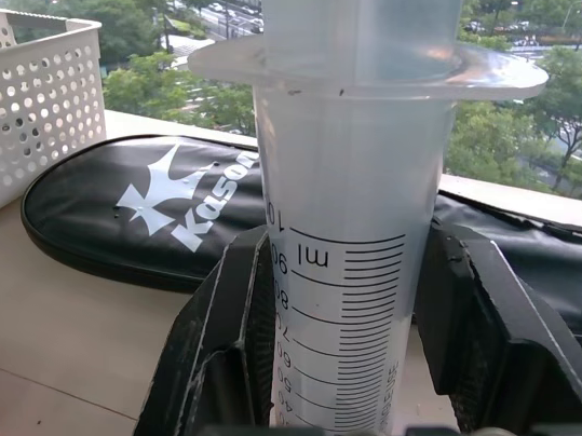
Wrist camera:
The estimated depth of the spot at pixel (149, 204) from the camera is 13 inches.
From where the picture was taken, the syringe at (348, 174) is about 3 inches away.
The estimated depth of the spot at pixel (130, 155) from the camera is 16 inches.
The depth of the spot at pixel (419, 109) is 3 inches.
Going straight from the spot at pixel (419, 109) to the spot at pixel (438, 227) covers 1 inch.
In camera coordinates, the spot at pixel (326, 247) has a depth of 3 inches.
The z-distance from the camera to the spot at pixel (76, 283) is 12 inches.
